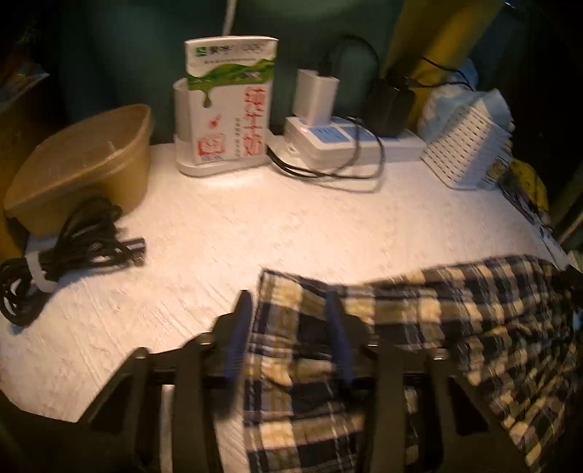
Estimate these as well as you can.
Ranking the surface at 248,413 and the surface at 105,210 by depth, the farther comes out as the surface at 105,210.
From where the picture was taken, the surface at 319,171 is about 205 millimetres away.
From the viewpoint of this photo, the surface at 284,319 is 117 millimetres away.
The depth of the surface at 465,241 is 186 millimetres.
